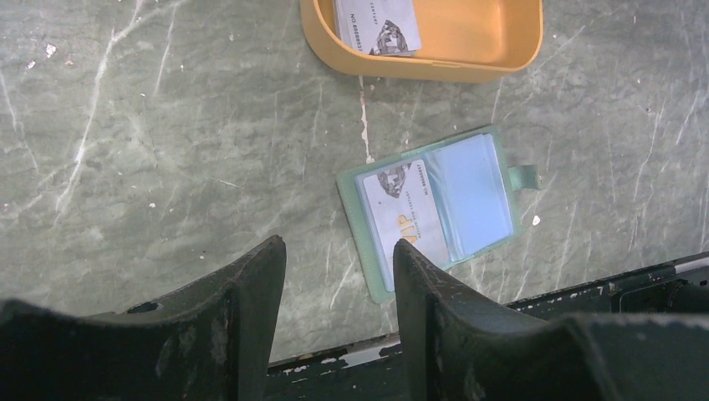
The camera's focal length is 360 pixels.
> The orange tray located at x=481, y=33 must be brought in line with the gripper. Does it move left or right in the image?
left
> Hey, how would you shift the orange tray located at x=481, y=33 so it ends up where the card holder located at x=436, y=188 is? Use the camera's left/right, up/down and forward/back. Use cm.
left by 4.4 centimeters, then down by 13.5 centimeters, then back by 2.1 centimeters
